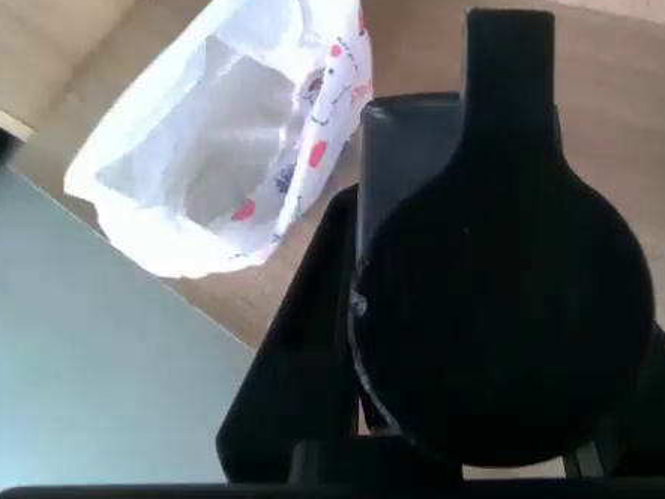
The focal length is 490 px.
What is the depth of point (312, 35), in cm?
52.4
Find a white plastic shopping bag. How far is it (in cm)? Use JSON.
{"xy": [200, 169], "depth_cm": 58.3}
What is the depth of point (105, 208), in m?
0.487
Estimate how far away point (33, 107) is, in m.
0.745
